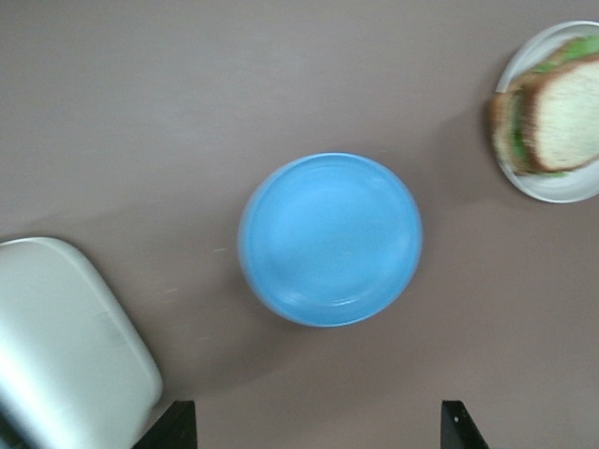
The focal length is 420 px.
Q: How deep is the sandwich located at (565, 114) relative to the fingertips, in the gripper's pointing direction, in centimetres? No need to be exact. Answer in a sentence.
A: The forward offset of the sandwich located at (565, 114) from the gripper's fingertips along the gripper's axis is 27 centimetres.
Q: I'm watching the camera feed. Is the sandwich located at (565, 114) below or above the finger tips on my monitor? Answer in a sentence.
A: The sandwich located at (565, 114) appears above the finger tips in the photo.
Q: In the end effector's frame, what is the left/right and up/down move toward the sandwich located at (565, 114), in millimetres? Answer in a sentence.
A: The sideways and vertical offset from the gripper's axis to the sandwich located at (565, 114) is 233 millimetres right and 180 millimetres up.
